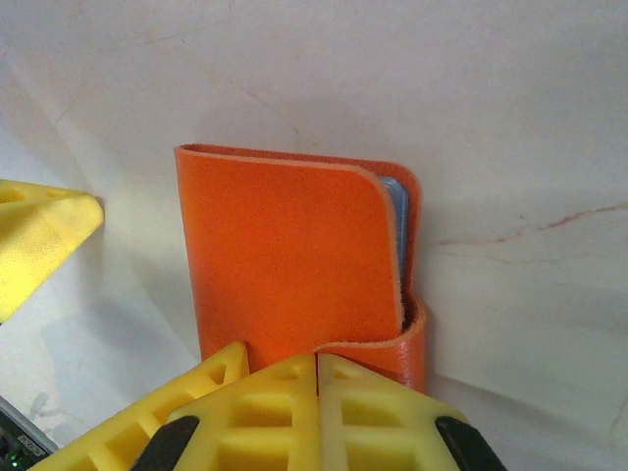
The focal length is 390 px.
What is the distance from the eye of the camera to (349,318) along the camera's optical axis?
0.090 meters

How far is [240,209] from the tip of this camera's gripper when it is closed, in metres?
0.045

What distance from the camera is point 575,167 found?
6.8cm

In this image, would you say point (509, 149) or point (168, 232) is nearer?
point (509, 149)

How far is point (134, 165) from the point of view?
0.142 m

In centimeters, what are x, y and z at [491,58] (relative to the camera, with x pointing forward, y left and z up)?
(7.0, -3.3, 3.3)

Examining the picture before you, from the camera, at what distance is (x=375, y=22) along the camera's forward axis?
8.0 cm

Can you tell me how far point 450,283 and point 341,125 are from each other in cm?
4.4

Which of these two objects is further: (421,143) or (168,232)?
(168,232)

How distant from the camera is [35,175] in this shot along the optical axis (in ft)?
0.629

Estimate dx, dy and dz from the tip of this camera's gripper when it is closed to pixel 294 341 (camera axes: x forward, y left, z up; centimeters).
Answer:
(0.8, 0.6, 0.5)

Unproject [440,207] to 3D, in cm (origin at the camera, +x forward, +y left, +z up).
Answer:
(8.4, -2.8, 0.6)

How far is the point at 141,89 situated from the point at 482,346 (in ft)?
0.417

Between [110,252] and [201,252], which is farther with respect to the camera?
[110,252]

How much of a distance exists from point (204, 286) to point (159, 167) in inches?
1.85

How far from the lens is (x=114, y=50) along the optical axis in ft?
0.425

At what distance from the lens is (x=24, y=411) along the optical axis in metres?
0.351

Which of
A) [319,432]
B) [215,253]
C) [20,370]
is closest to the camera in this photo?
[319,432]

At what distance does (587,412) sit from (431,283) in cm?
4.0

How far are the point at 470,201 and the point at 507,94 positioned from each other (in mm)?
21

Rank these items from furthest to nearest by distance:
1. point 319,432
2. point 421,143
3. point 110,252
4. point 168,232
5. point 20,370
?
point 20,370
point 110,252
point 168,232
point 421,143
point 319,432

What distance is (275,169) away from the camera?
3.53 inches

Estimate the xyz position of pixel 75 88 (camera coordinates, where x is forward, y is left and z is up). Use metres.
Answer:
(0.150, 0.093, 0.058)

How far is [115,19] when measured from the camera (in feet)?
0.409

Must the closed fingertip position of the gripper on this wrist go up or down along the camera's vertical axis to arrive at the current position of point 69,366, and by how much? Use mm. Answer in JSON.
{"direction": "down", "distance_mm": 51}

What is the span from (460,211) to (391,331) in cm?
3.0

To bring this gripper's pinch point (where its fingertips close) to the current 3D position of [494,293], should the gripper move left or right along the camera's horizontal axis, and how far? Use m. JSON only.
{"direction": "right", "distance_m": 0.038}
